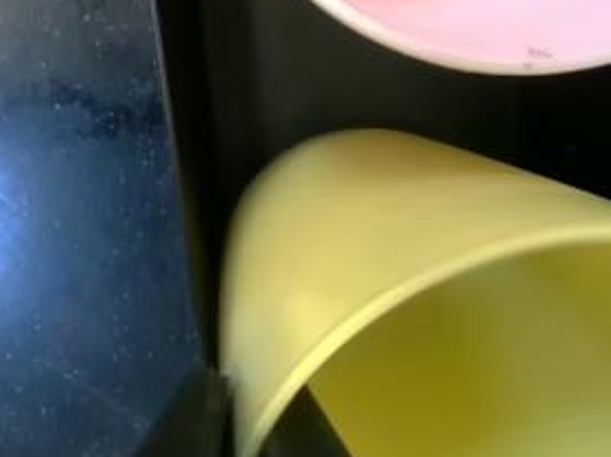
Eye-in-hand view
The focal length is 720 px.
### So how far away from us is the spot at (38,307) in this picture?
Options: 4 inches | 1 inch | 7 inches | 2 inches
7 inches

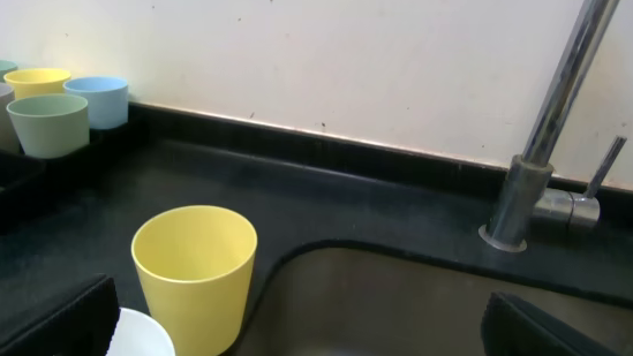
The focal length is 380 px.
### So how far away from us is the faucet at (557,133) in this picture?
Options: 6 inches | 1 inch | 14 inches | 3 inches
14 inches

